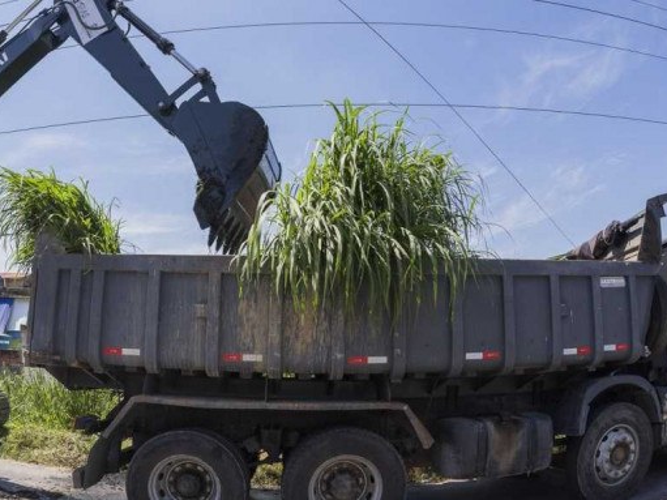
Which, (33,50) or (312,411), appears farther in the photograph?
(33,50)

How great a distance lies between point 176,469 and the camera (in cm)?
468

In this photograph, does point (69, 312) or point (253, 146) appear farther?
point (253, 146)

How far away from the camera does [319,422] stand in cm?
498

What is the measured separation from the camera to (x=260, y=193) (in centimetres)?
629

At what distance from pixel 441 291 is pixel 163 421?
2275mm

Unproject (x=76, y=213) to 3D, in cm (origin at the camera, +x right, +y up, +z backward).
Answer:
(-201, 29, -508)

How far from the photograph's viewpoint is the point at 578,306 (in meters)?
5.71

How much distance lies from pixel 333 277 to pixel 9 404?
6.24m

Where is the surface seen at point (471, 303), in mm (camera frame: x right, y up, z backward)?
(1015, -398, -5167)

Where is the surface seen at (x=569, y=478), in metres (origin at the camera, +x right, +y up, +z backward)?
(1.96, -1.91, -5.91)

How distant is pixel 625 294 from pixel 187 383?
12.3 feet

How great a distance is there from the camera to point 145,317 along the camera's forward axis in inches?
183

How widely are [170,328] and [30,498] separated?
2.34m

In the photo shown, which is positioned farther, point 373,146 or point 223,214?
point 223,214

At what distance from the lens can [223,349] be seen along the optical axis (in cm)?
467

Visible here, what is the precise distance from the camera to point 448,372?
507 cm

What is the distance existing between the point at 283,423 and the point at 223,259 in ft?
4.34

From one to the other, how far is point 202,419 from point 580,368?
10.5 ft

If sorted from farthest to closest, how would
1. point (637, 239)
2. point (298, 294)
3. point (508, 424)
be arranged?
point (637, 239)
point (508, 424)
point (298, 294)

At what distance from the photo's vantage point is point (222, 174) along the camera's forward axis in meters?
6.24

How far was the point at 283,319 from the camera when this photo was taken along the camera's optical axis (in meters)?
4.68

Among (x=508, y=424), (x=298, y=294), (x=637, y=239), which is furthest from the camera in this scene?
(x=637, y=239)
